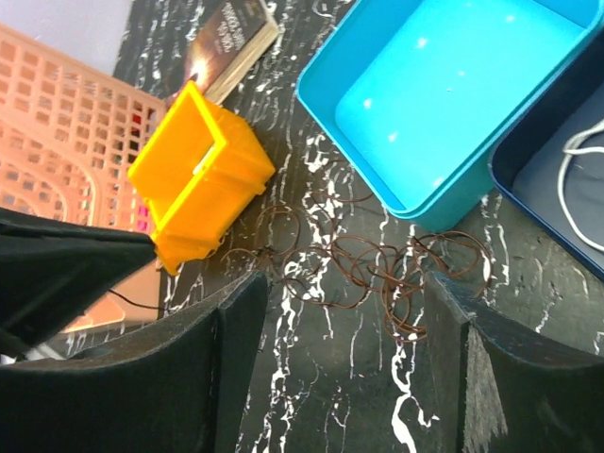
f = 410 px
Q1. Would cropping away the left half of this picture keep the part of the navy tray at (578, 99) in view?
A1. yes

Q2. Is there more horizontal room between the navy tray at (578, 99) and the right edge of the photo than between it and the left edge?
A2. no

